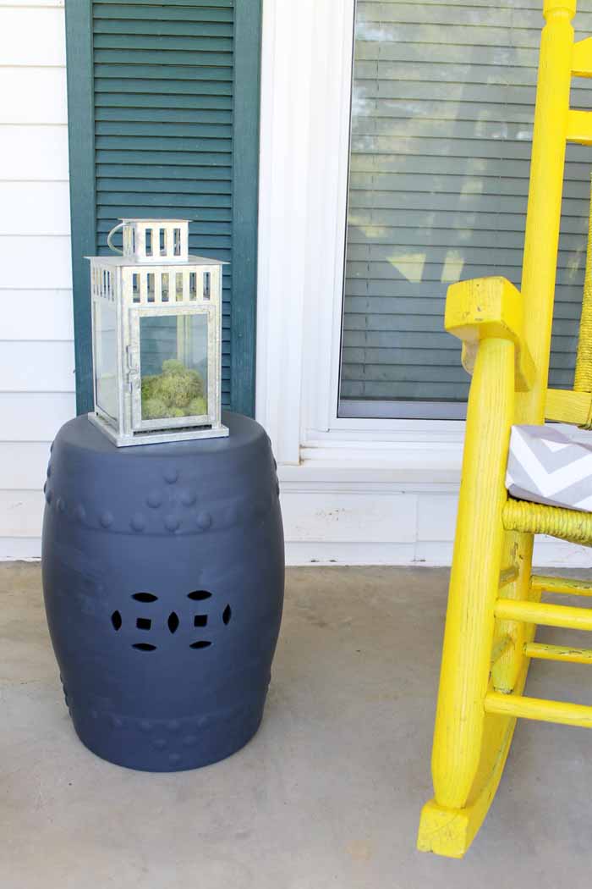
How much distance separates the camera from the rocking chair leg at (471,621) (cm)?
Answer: 165
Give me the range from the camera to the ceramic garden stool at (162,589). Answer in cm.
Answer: 180
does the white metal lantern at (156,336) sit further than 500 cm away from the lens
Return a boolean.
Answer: false
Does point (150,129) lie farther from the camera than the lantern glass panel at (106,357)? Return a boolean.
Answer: true
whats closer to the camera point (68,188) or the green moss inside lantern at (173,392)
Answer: green moss inside lantern at (173,392)
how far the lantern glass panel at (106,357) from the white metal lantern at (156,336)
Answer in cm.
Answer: 10
